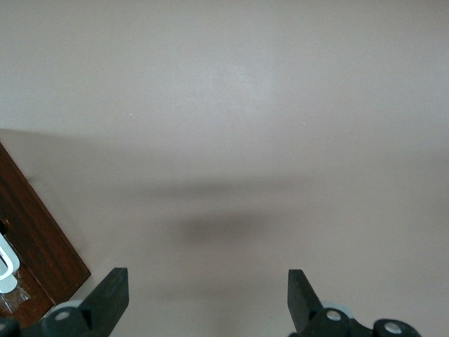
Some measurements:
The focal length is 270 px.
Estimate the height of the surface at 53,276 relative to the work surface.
9.5 centimetres
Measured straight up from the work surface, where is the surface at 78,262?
2.4 centimetres
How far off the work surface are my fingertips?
38.6 centimetres
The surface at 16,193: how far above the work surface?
5.2 centimetres
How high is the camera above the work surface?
53.7 centimetres
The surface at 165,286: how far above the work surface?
0.0 centimetres
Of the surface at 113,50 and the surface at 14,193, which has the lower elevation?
The surface at 113,50
